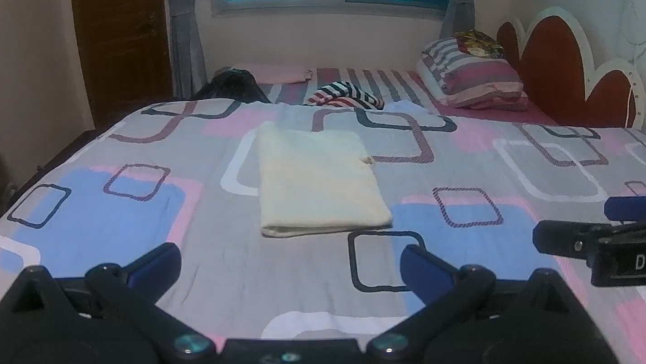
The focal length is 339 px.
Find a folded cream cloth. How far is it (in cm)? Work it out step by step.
Position in the image: (319, 186)
Endpoints: (260, 180), (373, 171)
Size in the image = √((373 - 260)² + (180 - 171)²) = 113 px
Actual size ≈ 19.7 cm
Distance from the camera = focal length · actual size / size in the image = 339 · 19.7 / 113 = 59.1 cm
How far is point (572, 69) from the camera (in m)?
1.246
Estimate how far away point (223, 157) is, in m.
0.639
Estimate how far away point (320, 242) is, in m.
0.439
